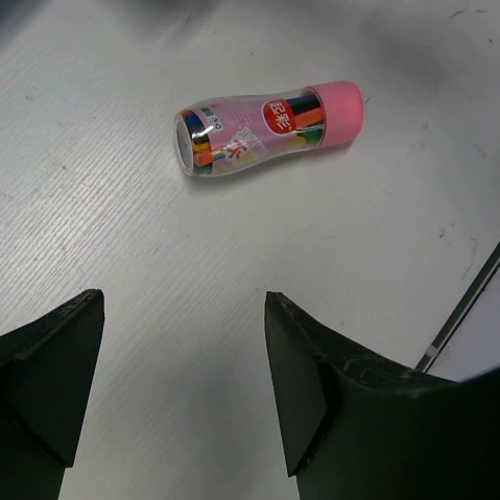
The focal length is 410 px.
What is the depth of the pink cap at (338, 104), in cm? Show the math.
Actual span ≈ 4.1 cm
Opposite edges: (336, 81), (343, 142)
Span in pixels = sqrt((343 - 336)^2 + (142 - 81)^2) = 61 px
Distance = focal length * actual span / span in pixels = 410 * 4.1 / 61 = 27.6 cm
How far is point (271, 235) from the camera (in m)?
0.298
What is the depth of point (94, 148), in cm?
28.2
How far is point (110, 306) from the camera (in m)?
0.277
